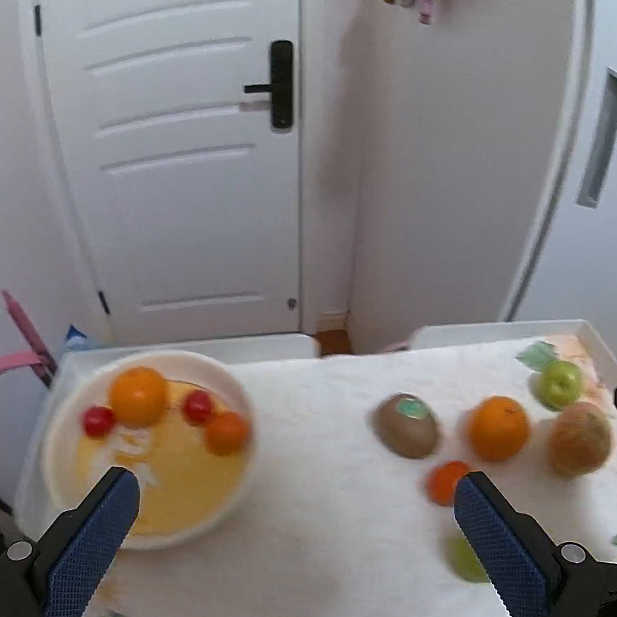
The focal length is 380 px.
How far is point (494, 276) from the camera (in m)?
0.482
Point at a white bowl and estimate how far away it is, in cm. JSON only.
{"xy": [180, 367], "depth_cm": 35.5}
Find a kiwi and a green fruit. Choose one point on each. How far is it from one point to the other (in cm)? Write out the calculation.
Kiwi: pixel (404, 422), depth ≈ 30.1 cm
Green fruit: pixel (560, 384), depth ≈ 32.6 cm
Difference in the image plane ≈ 18.9 cm
Depth difference = 32.6 - 30.1 = 2.5 cm
Straight-line distance = sqrt(difference in the image plane^2 + depth difference^2) = sqrt(18.9^2 + 2.5^2) = 19.1 cm
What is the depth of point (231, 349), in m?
0.369
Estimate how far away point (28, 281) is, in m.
0.838
